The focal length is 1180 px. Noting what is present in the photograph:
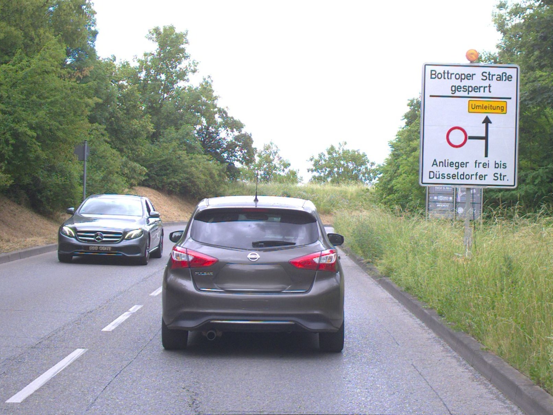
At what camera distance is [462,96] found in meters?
19.3

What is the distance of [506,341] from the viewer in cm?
1064

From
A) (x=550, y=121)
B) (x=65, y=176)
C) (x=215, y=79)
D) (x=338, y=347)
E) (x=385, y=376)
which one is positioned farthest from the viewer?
(x=215, y=79)

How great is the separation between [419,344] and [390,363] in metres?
1.62

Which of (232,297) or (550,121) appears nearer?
(232,297)

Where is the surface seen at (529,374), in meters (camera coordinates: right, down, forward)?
(1.99, 1.31, 9.33)

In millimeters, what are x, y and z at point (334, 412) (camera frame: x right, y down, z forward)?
(414, 1465, 8530)

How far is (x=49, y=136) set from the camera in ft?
104

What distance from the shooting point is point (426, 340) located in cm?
1290

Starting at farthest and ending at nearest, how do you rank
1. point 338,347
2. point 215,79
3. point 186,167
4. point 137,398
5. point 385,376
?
point 215,79, point 186,167, point 338,347, point 385,376, point 137,398

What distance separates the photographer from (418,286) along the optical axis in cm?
1699

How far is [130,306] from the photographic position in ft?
52.2

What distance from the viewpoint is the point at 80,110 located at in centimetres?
3344

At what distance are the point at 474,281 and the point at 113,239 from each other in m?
13.0

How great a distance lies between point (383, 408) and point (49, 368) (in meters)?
3.26

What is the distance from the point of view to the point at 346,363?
11.2 metres

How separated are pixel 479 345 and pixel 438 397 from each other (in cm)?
223

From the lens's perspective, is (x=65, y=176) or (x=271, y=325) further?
(x=65, y=176)

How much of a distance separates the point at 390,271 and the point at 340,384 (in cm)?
1147

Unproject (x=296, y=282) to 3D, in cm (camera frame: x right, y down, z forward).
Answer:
(18, 67, 1080)

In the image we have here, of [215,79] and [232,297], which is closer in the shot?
[232,297]

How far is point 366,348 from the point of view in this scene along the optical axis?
1227 cm

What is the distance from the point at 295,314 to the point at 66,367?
2085mm
